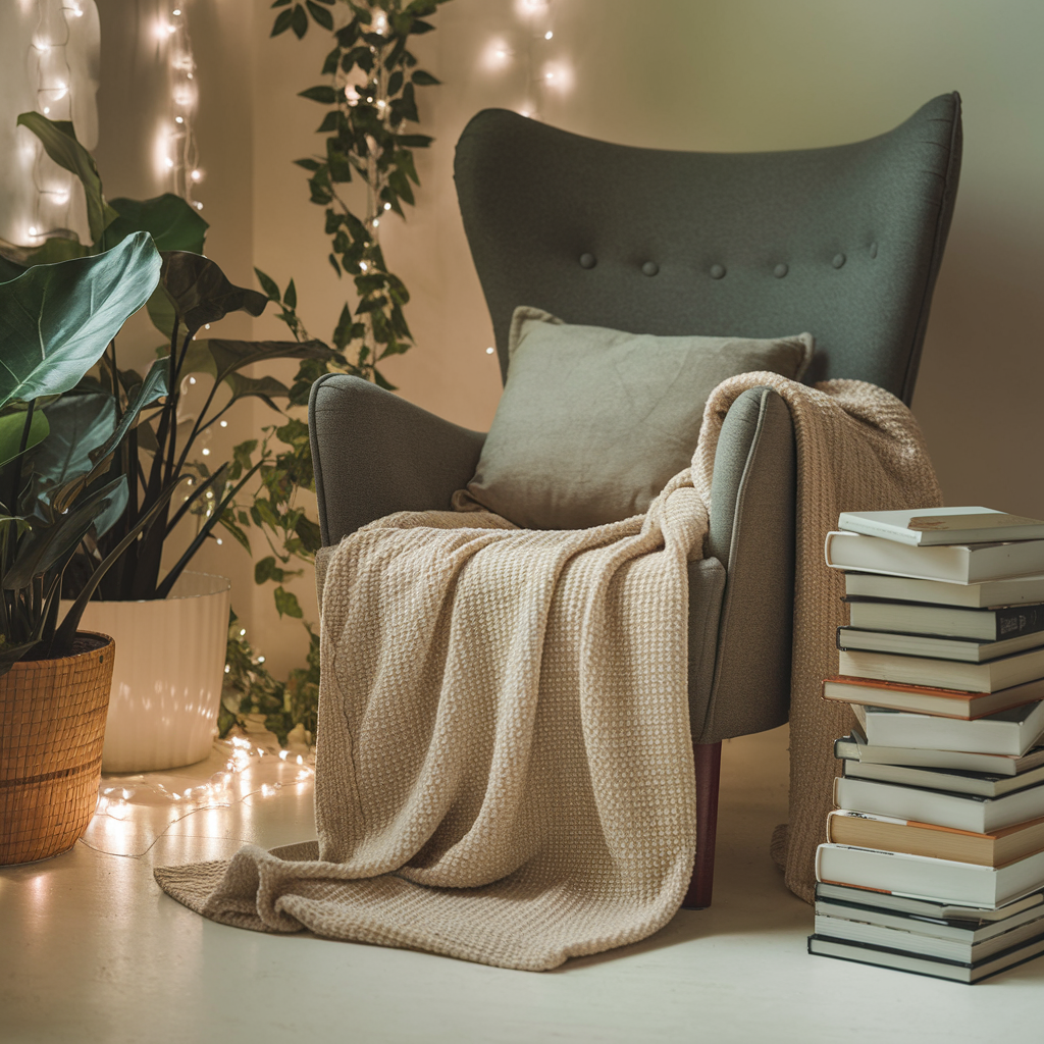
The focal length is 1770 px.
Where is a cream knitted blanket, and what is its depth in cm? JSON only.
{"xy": [544, 711], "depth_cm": 190.4}
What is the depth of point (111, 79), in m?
2.513
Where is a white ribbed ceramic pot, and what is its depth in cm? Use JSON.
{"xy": [164, 675], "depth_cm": 231.4}
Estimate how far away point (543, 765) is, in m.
1.914
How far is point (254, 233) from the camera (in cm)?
294.7
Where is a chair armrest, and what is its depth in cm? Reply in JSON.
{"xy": [750, 569], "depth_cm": 189.8}
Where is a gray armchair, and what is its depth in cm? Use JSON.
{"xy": [679, 281], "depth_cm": 247.4}
